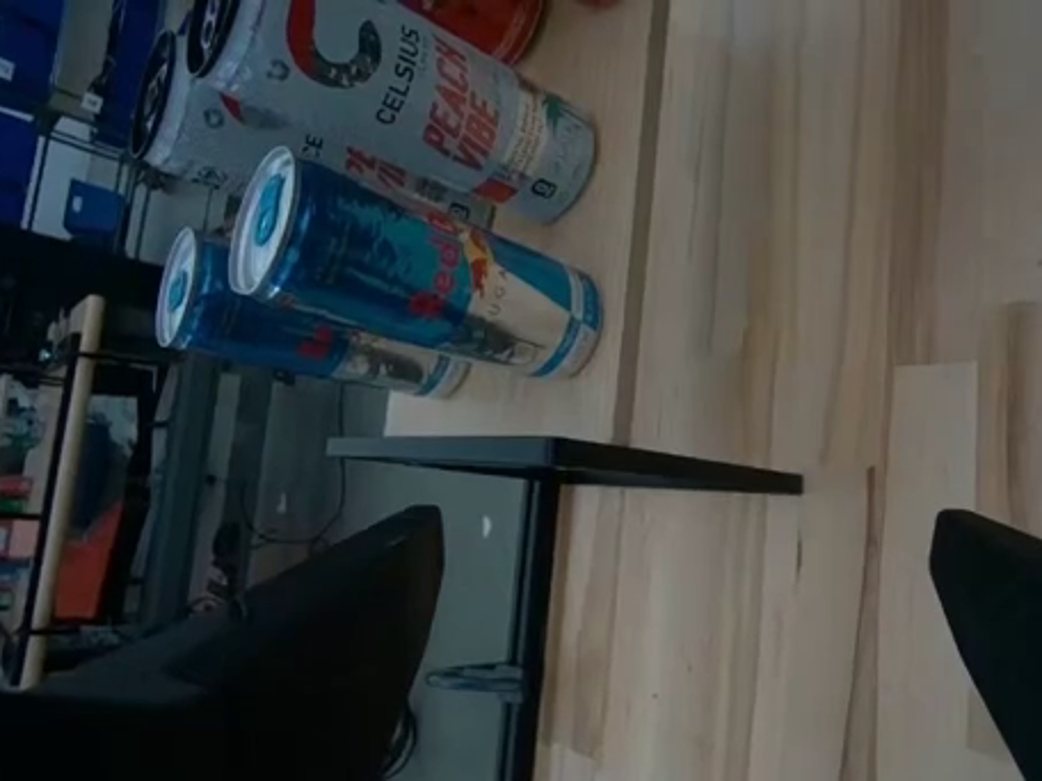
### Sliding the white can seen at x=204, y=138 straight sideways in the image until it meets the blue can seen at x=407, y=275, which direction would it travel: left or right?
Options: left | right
right

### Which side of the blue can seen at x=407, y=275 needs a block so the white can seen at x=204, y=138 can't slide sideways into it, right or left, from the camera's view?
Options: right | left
left

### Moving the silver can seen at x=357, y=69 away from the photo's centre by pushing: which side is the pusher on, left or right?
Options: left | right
right

